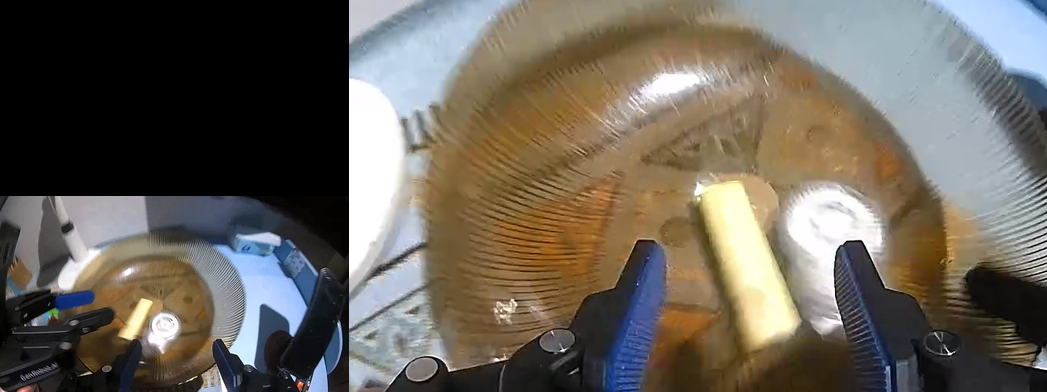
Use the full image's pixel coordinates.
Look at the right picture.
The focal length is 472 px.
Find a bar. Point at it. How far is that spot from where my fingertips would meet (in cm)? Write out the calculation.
Where the fingertips would meet: at (744, 255), depth ≈ 13.1 cm
Bar: at (748, 272), depth ≈ 19.7 cm
Ahead = object depth − fingertip depth = 19.7 − 13.1 = 6.6 cm
Right of the fingertips ≈ 0.1 cm
Down from the fingertips ≈ 2.6 cm
Distance = √(ahead² + right² + down²) = √(6.6² + 0.1² + 2.6²) = 7.1 cm
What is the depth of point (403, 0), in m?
0.25
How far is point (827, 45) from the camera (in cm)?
28.9
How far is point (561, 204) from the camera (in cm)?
20.8
